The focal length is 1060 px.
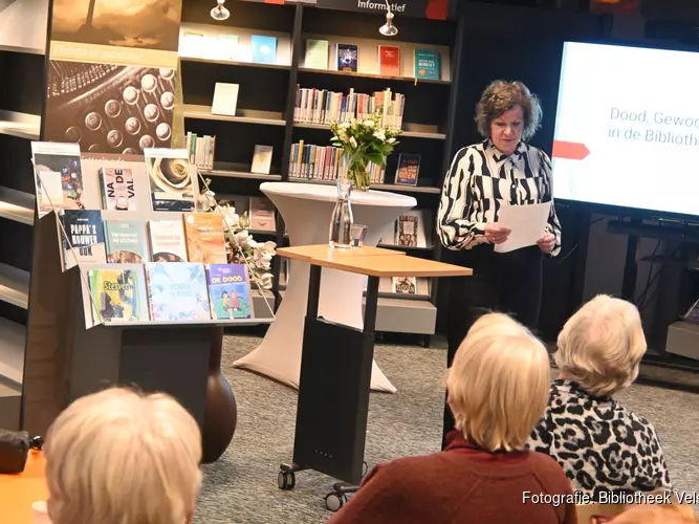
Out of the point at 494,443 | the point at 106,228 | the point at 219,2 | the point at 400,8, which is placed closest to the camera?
the point at 494,443

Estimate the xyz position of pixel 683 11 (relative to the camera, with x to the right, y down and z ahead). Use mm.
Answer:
(2320, -1742, 7370)

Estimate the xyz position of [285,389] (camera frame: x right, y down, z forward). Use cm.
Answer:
(-35, 70, 581)

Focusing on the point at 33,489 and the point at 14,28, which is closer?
the point at 33,489

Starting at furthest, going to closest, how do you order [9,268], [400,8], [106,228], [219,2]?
[400,8]
[219,2]
[9,268]
[106,228]

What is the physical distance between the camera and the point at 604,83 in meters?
6.76

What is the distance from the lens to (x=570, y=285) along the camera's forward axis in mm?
7577

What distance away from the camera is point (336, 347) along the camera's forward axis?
4082mm

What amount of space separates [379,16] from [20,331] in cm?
381

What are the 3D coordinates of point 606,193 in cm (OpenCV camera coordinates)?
(164, -44, 677)

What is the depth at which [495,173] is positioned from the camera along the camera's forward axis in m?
4.44

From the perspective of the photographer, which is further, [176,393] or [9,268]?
[9,268]

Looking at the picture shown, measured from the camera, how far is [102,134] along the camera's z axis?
12.9ft

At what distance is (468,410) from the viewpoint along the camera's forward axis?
2.12 m

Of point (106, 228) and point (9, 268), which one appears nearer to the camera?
point (106, 228)

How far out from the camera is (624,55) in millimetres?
6699

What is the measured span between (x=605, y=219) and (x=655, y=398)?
1643 millimetres

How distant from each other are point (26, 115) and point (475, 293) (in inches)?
80.8

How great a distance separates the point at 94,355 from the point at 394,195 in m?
2.40

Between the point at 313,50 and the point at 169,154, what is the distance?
3.49 metres

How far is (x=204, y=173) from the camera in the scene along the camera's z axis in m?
7.21

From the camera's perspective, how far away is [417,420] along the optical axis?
5.44m

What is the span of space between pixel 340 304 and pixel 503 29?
8.75ft
